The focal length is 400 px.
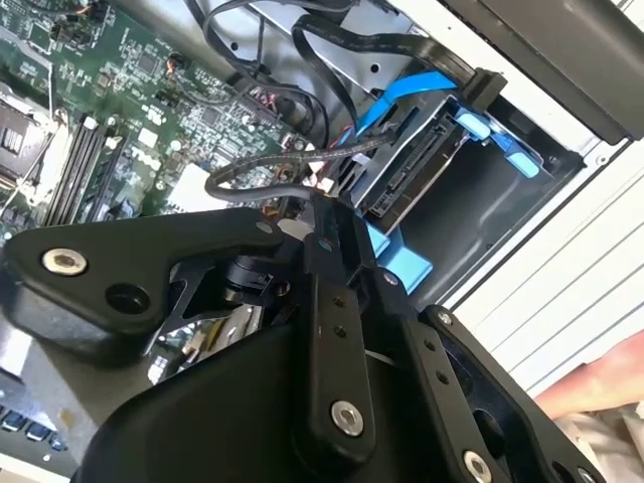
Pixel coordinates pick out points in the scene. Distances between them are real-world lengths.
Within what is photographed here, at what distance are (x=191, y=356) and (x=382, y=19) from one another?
0.35 metres

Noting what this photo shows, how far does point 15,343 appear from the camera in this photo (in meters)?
0.07

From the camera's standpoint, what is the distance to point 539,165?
191mm

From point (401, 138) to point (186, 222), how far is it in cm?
14.1

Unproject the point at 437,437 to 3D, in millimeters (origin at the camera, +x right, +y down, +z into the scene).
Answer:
(20, 34, 68)

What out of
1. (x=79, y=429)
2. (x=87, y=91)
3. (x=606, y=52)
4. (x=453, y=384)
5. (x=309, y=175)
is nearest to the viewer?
(x=79, y=429)

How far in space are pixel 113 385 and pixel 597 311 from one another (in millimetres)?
473

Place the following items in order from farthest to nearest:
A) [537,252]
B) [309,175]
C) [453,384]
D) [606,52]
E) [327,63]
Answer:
[537,252], [309,175], [327,63], [606,52], [453,384]

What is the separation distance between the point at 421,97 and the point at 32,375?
7.88 inches

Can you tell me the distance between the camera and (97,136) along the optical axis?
12.36 inches

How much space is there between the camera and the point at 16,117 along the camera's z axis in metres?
0.32

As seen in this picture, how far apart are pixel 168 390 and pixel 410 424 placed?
1.77 inches

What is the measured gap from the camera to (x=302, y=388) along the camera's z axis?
0.07 metres

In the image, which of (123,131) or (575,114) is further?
(123,131)

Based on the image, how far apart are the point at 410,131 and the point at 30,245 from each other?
171 mm

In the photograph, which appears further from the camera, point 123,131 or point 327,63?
point 123,131

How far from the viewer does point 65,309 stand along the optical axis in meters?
0.06

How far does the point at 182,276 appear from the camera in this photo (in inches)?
3.67

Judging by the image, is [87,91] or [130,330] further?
[87,91]

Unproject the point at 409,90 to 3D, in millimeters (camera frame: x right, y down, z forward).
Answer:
(40, -68, 181)

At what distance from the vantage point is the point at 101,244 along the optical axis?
0.08 metres

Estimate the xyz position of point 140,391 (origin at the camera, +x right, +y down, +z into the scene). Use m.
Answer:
(-0.031, 0.026, 0.067)

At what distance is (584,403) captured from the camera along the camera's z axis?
22.51 inches
